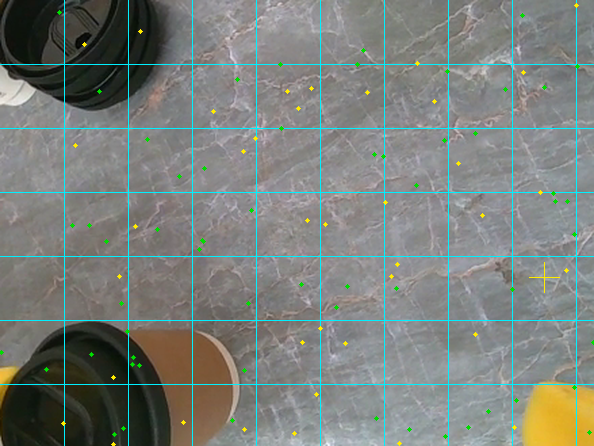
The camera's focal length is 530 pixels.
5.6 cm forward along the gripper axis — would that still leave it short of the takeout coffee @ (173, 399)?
yes
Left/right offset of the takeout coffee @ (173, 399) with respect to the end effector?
left by 3.8 cm
